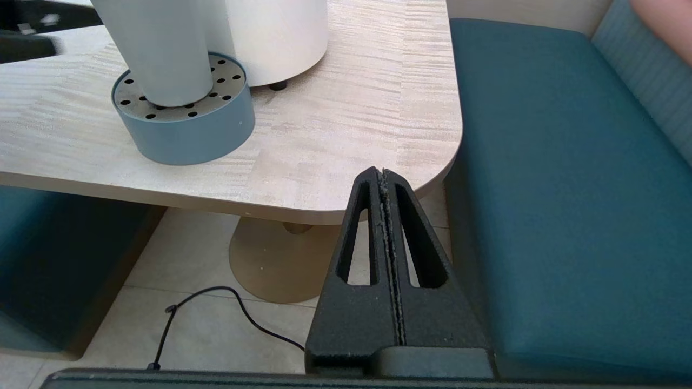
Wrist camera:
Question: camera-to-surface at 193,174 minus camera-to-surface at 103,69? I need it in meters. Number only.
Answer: -0.117

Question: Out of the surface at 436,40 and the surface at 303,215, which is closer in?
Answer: surface at 303,215

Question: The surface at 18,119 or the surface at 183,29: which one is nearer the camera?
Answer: surface at 183,29

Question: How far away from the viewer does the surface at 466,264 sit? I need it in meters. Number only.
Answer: 0.760

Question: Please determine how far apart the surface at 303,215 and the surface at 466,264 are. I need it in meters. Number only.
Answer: 0.565

